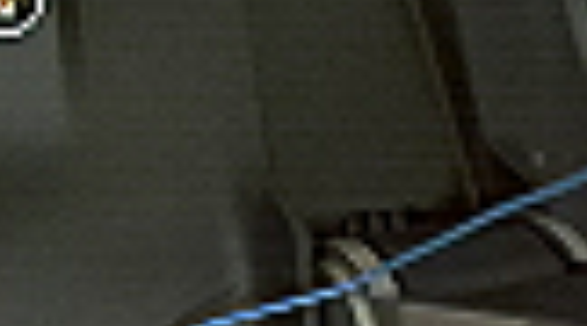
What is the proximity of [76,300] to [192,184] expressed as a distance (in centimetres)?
10.3

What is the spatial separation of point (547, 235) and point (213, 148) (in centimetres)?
22.7

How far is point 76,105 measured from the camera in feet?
1.398

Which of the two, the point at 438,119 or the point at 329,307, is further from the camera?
the point at 438,119

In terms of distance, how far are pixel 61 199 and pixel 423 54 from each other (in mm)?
331

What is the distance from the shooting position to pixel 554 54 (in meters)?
0.593

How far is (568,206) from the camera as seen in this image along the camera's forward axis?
0.568 metres

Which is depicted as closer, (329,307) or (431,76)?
(329,307)

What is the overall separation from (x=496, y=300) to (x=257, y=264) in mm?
149

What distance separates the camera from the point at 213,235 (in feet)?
1.440

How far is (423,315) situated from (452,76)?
261 mm

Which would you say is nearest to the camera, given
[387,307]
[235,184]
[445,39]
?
[387,307]

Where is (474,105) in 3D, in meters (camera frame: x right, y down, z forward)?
(0.147, -0.048, 0.550)

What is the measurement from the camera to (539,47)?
58.7 cm

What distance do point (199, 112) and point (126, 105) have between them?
0.050 meters

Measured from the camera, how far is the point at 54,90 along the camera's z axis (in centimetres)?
42.2

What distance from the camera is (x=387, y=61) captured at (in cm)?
56.2

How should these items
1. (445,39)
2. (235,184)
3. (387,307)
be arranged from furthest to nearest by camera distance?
(445,39) > (235,184) > (387,307)

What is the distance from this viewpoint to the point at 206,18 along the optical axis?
0.466 metres

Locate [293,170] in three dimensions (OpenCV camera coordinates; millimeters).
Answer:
(-1, 5, 499)

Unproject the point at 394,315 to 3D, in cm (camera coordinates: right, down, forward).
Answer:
(5.5, 8.3, 37.7)

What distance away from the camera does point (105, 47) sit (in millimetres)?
437
